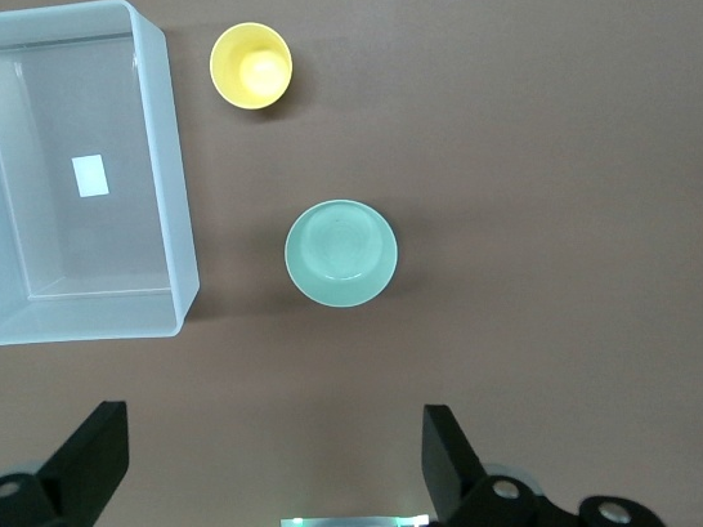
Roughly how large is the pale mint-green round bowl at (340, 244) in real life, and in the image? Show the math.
True size: about 12.5 cm
Opposite edges: (285, 253), (397, 253)
Size in the image = 397 - 285 = 112 px
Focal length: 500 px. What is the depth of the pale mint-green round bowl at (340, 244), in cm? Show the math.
Distance = focal length * true size / size in the image = 500 * 12.5 / 112 = 55.8 cm
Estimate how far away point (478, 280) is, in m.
0.580
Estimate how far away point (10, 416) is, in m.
0.664
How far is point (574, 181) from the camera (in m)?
0.547
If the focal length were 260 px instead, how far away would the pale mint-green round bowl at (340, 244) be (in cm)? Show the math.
Distance = focal length * true size / size in the image = 260 * 12.5 / 112 = 29.0 cm
